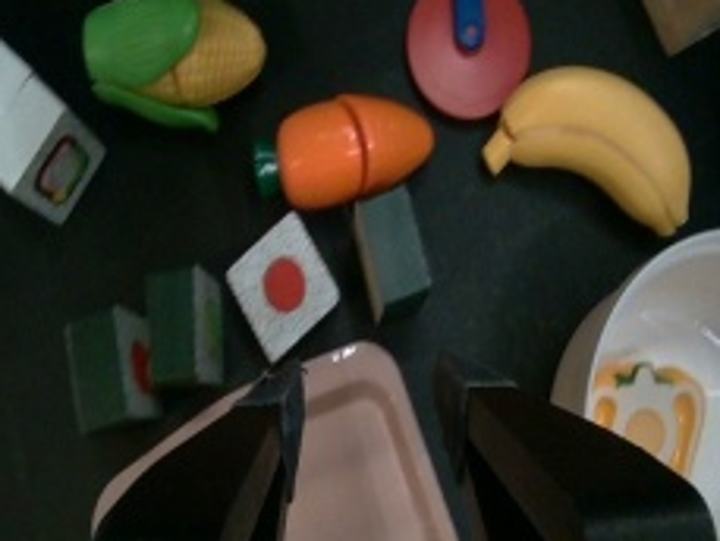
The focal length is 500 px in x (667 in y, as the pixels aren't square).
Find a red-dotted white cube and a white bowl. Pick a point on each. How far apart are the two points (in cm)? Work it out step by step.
Red-dotted white cube: pixel (281, 284), depth ≈ 21.7 cm
White bowl: pixel (683, 309), depth ≈ 22.1 cm
Gap in the image plane ≈ 18.1 cm
Depth gap = 22.1 − 21.7 = 0.4 cm
Distance = √(gap in the image plane² + depth gap²) = √(18.1² + 0.4²) = 18.1 cm
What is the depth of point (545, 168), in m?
0.24
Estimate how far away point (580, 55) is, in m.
0.25
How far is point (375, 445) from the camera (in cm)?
22.9
